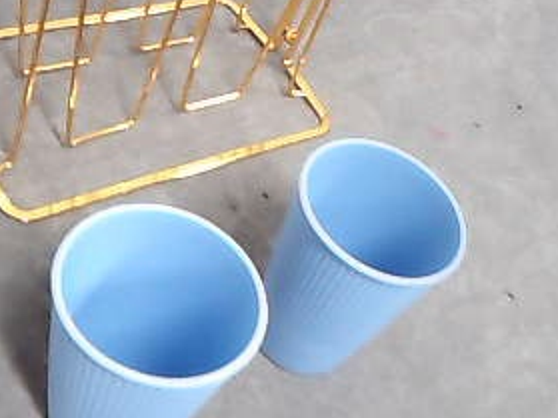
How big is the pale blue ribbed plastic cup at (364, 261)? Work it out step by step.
Physical span: about 11.7 cm
Edges: (325, 370), (404, 152)
Span in pixels = sqrt((404 - 325)^2 + (370 - 152)^2) = 232 px
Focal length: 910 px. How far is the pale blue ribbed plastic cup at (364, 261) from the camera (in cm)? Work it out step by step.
Depth = focal length * physical span / span in pixels = 910 * 11.7 / 232 = 45.9 cm
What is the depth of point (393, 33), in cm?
67.9
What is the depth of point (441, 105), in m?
0.651
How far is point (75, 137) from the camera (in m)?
0.516
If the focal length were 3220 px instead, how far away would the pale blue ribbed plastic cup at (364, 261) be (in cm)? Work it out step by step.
Depth = focal length * physical span / span in pixels = 3220 * 11.7 / 232 = 162.4 cm
